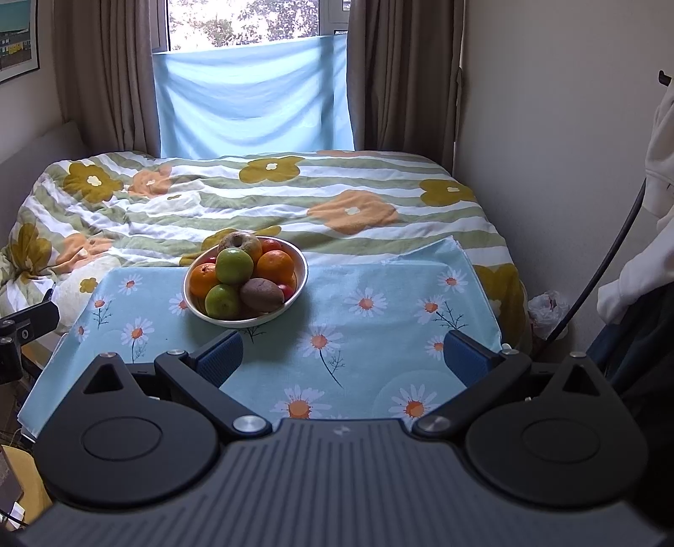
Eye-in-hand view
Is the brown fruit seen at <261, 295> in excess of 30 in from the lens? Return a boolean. false
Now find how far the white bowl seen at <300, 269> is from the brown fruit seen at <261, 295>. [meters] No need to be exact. around 0.10 m
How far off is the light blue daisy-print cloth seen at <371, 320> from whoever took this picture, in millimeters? around 441 mm
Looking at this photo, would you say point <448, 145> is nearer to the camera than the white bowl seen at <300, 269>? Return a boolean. false
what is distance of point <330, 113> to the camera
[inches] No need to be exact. around 63 in
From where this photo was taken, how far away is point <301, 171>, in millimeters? around 1229 mm
